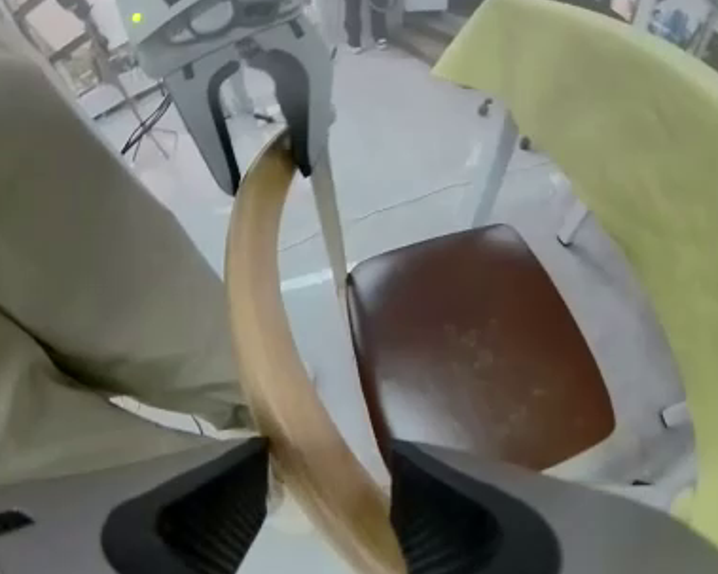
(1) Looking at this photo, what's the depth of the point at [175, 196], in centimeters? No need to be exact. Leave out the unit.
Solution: 145
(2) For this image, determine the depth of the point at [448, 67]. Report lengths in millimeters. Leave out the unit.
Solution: 453
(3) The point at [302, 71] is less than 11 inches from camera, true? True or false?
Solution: true
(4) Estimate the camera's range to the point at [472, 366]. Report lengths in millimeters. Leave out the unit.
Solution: 380
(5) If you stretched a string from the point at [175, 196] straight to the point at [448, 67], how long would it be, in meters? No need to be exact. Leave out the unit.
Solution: 1.59
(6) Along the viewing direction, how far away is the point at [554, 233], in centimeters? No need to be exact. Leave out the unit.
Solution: 106
